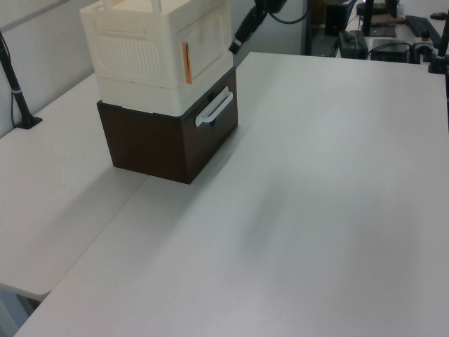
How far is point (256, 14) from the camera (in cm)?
92.5
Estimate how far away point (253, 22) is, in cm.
90.5
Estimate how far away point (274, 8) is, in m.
0.913
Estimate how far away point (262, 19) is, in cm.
94.6
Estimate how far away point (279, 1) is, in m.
0.904
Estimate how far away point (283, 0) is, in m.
0.905
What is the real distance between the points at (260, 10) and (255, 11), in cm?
1.1
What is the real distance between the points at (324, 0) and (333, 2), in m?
0.017
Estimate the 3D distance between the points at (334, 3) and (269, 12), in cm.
16.7
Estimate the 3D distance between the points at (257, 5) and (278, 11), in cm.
5.0
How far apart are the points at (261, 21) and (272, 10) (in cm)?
3.9
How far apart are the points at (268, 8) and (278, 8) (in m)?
0.023
